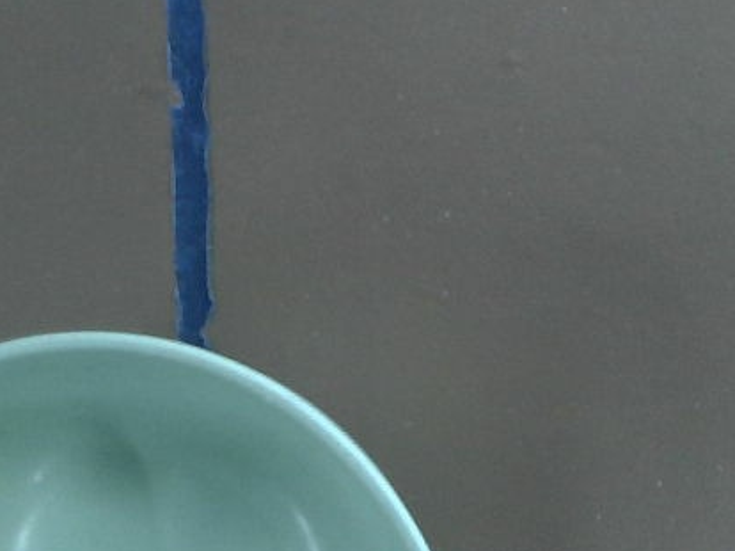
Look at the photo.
Estimate how far from the lens the spot at [274, 187] is. [cm]
Answer:
20.2 cm
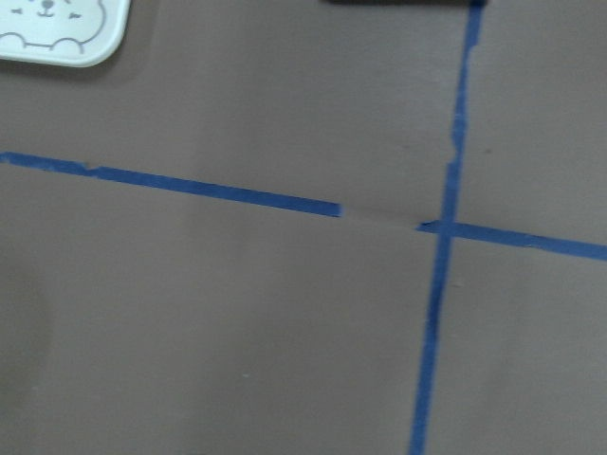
Estimate how far from the lens the spot at [504, 70] is. [cm]
Answer:
30.8 cm
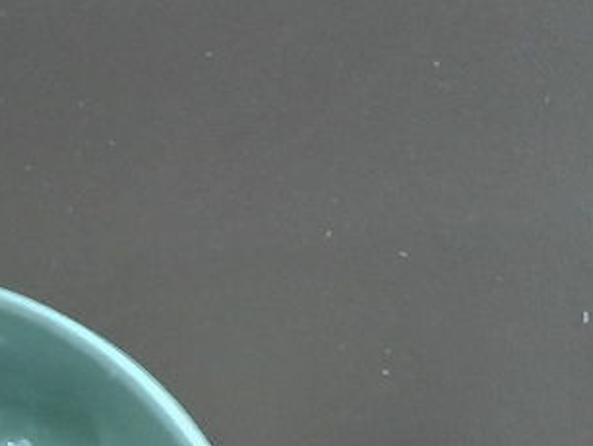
Estimate how far from the lens the spot at [572, 101] is. [cm]
Answer:
23.7 cm
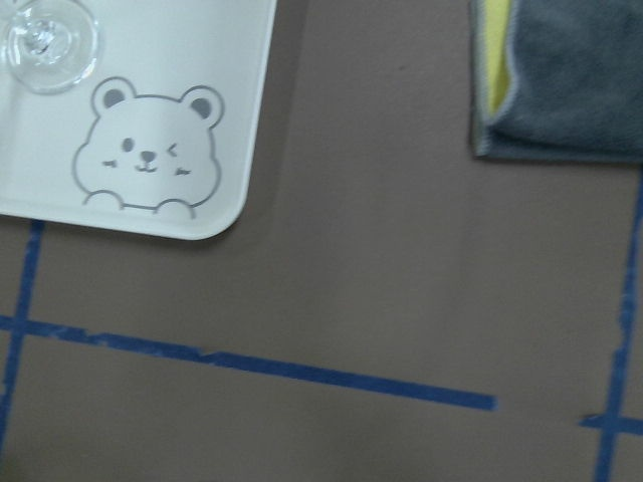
Estimate how far from the lens the spot at [571, 218] is. [cm]
Answer:
30.1 cm
